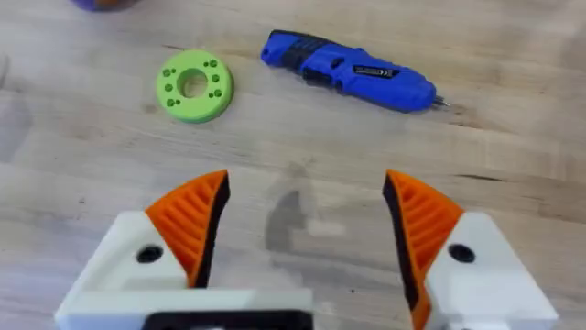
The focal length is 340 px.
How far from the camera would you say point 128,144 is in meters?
0.329

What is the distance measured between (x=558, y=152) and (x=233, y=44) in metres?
0.335

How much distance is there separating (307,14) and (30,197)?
0.329 meters

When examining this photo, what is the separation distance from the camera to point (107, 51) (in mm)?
346

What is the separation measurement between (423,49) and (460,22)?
47 millimetres

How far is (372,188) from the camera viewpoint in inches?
12.22

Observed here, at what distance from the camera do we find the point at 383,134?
322 millimetres

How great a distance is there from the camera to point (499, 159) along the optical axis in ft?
1.033

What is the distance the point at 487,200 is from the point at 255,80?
248mm

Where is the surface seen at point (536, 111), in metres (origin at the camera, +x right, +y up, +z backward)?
(0.234, 0.048, -0.327)

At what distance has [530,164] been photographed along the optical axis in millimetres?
313

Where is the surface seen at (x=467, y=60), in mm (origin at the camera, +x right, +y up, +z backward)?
(172, 100, -338)

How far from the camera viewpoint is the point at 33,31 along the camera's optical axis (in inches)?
13.90

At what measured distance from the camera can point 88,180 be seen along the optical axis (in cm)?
32.3

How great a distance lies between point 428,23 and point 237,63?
0.659ft

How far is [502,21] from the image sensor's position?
34.2 centimetres

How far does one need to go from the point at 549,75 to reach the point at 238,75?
0.310 m

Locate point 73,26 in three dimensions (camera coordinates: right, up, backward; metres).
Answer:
(-0.239, 0.144, -0.358)
